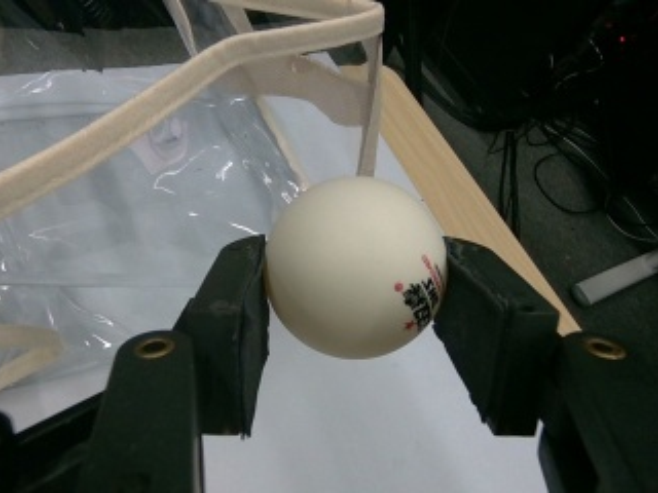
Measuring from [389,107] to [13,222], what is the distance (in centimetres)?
37.4

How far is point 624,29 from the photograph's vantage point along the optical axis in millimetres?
1485

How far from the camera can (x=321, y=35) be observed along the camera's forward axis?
0.550 ft

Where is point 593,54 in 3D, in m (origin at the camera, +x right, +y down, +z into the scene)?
(0.913, -0.665, 1.562)

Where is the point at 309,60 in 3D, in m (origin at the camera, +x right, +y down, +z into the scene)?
(-0.010, -0.091, 0.218)

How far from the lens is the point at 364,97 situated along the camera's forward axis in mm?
211

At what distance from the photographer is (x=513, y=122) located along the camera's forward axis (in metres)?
1.561

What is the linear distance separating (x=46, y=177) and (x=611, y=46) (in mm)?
1872

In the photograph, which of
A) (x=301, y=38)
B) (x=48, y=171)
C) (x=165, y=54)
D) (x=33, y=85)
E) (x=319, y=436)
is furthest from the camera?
(x=165, y=54)

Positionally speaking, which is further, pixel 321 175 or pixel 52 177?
pixel 321 175

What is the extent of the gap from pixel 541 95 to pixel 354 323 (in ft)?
5.732

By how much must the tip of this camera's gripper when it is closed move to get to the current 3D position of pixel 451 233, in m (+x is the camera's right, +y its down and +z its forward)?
(0.109, -0.021, 0.312)

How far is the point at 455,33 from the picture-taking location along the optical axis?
1382mm

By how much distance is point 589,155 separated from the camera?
161.1cm

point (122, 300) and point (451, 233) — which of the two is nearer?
point (122, 300)

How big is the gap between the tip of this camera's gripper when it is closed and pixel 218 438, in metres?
0.195

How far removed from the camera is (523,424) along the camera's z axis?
0.077 metres

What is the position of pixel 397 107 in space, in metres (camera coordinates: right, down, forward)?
(0.077, -0.156, 0.503)

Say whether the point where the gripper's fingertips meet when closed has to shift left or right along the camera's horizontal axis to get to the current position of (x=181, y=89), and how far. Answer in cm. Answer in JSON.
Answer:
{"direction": "left", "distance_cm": 5.3}

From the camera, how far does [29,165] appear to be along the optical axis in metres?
0.107

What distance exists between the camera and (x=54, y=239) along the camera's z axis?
291 millimetres

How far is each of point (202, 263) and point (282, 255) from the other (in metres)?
0.245

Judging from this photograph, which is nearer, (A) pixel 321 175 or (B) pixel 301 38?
(B) pixel 301 38

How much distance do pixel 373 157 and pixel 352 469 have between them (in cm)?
18.9

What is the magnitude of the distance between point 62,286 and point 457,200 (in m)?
0.354

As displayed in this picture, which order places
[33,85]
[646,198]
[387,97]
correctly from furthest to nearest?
[646,198]
[387,97]
[33,85]

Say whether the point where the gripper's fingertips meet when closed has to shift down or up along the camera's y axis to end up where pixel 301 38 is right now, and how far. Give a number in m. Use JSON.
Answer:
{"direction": "up", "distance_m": 0.086}
